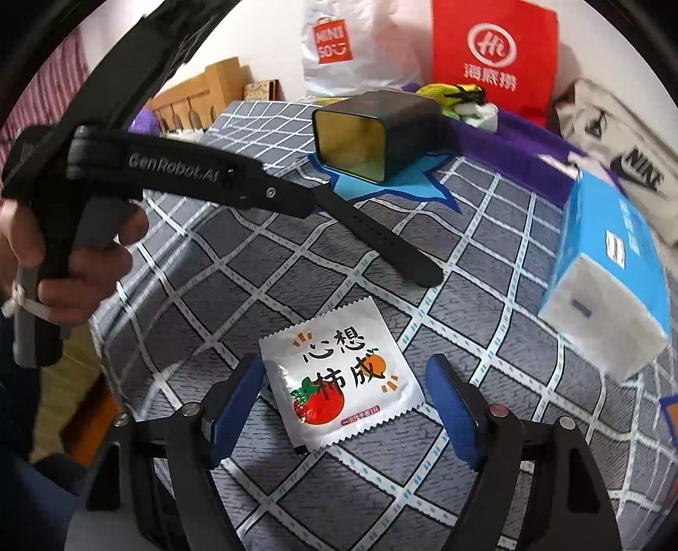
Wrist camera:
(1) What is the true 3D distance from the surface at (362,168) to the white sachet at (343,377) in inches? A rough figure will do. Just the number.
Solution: 7
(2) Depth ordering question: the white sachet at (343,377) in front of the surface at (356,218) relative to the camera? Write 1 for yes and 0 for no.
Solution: 1
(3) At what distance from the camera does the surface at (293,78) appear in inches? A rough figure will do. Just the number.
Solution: 24
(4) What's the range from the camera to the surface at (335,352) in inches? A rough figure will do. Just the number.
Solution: 5
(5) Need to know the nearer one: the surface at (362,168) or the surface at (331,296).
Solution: surface at (331,296)
